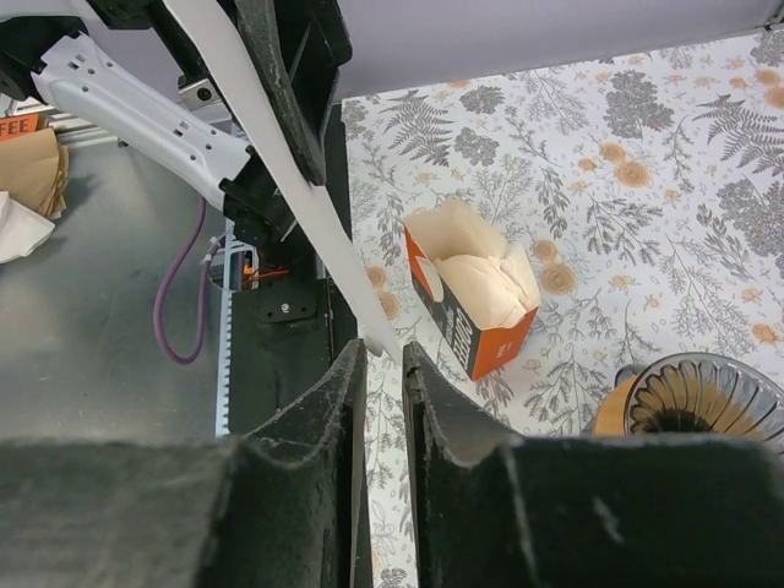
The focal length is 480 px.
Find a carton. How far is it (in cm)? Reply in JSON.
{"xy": [474, 282], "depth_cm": 44.2}
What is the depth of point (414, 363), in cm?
12.2
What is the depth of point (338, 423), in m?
0.09
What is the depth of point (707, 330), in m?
0.50
